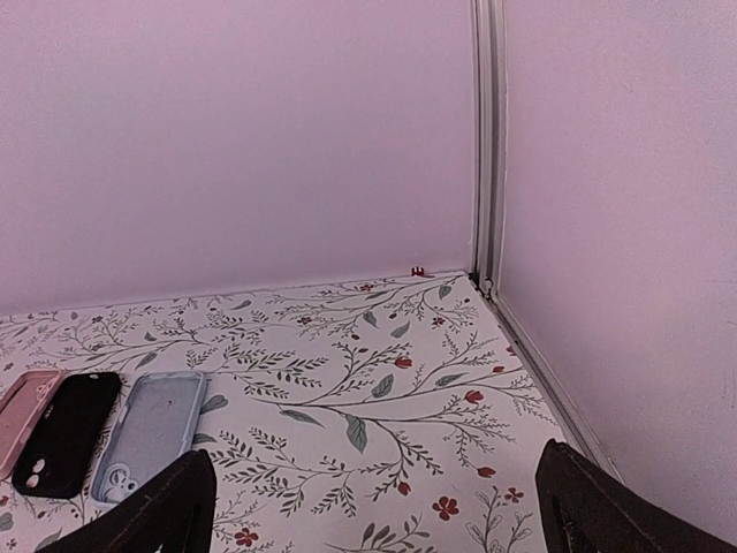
Q1. Camera view: the black case at pixel (65, 434) left or right of the gripper? Answer in a sentence.
A1. In the photo, the black case at pixel (65, 434) is found to the left of the gripper.

Q2. how far do I still have to push forward to be even with the black case at pixel (65, 434)
No need to be exact. Answer in a sentence.
A2. The remaining forward travel before the fingers are even with the black case at pixel (65, 434) is 0.11 m.

Q3. Still short of the light blue case at pixel (154, 426) after the jaws advance 0.07 m straight ahead?
A3. yes

